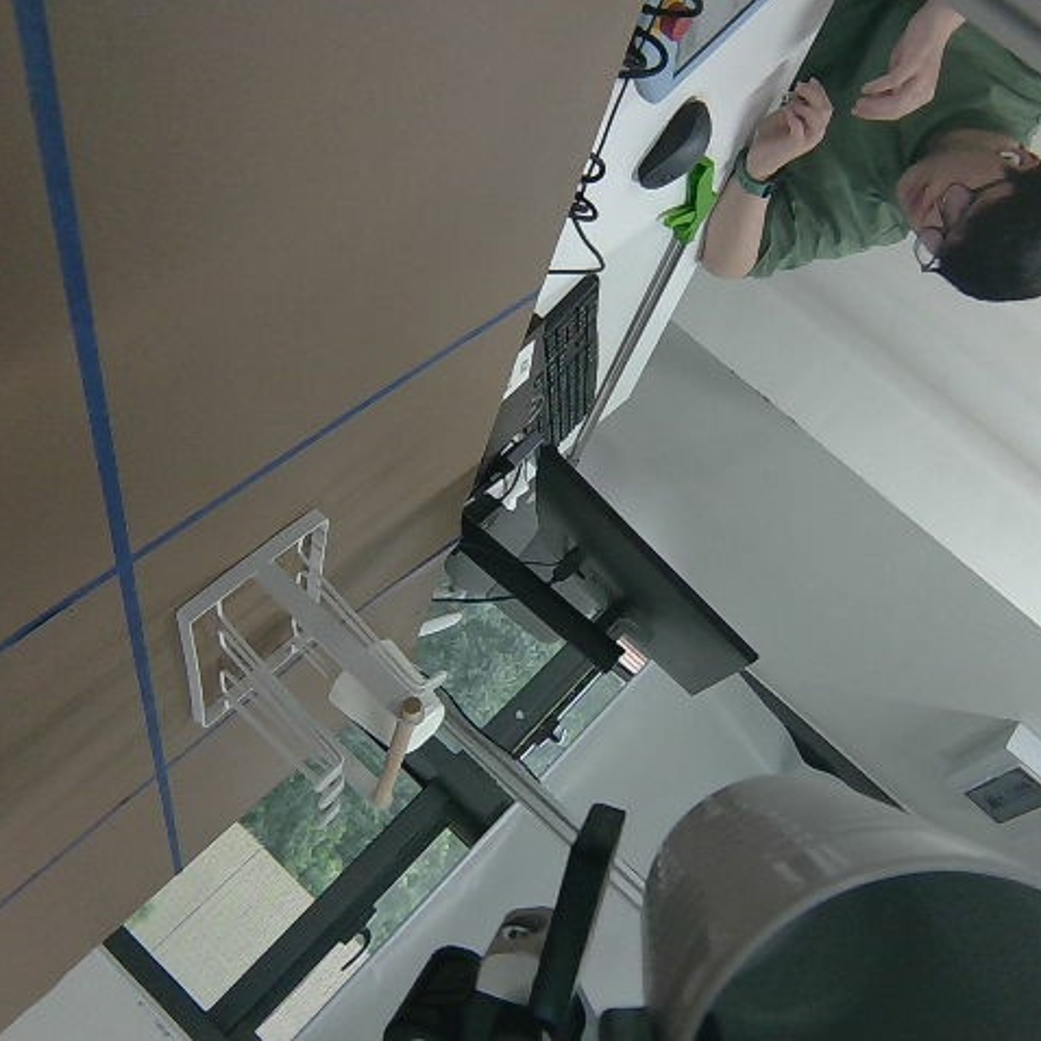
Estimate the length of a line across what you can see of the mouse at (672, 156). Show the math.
Real size ≈ 10.2 cm
Edges: (650, 188), (707, 108)
Size in the image = √((707 − 650)² + (188 − 108)²) = 98 px
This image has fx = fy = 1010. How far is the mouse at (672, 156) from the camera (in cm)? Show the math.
Distance = focal length × real size / size in the image = 1010 × 10.2 / 98 = 105.1 cm
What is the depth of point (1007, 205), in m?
1.33
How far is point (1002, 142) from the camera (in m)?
1.38
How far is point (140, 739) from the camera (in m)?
0.83
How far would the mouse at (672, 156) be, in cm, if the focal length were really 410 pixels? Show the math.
Distance = focal length × real size / size in the image = 410 × 10.2 / 98 = 42.7 cm
